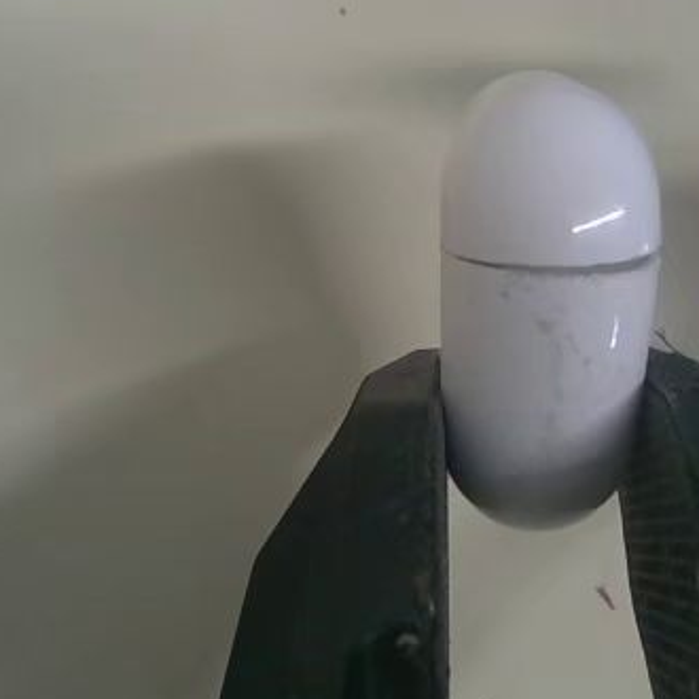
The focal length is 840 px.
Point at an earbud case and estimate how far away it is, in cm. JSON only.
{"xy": [547, 295], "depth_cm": 7.4}
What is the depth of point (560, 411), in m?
0.077
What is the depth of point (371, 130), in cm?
16.7
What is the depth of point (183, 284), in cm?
11.9
